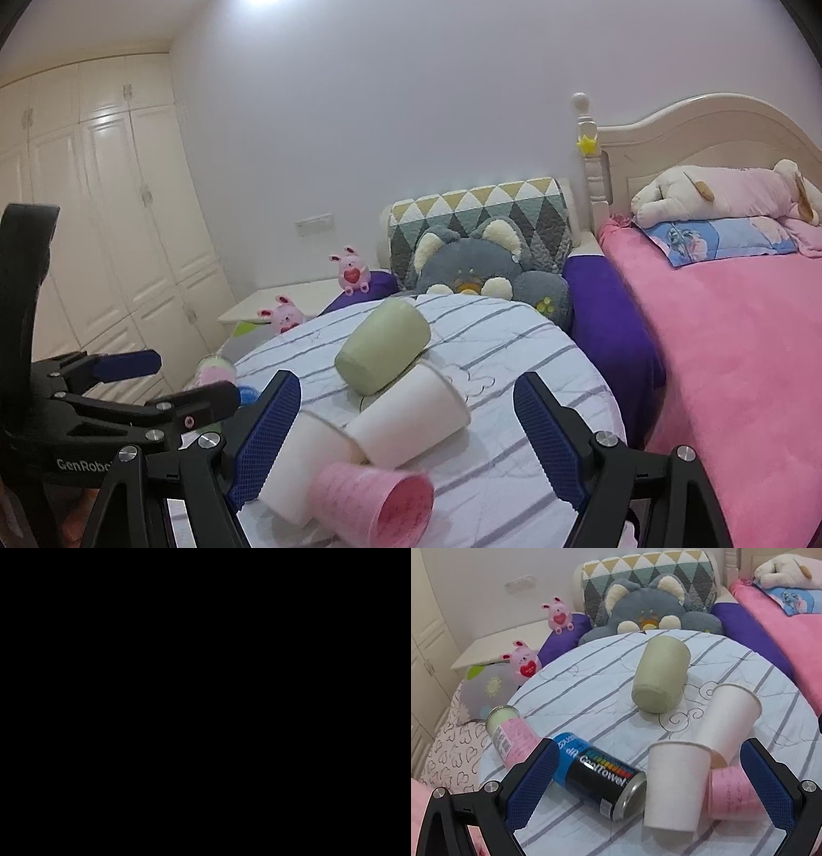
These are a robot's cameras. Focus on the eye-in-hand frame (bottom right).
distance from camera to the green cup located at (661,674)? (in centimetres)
29.9 centimetres.

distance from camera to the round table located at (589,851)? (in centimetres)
17.5 centimetres.

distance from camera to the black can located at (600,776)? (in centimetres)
19.1 centimetres.

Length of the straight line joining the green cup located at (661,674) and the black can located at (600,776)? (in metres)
0.160 metres.

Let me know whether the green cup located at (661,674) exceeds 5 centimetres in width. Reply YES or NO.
YES.

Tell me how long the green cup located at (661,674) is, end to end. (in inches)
4.8 inches.

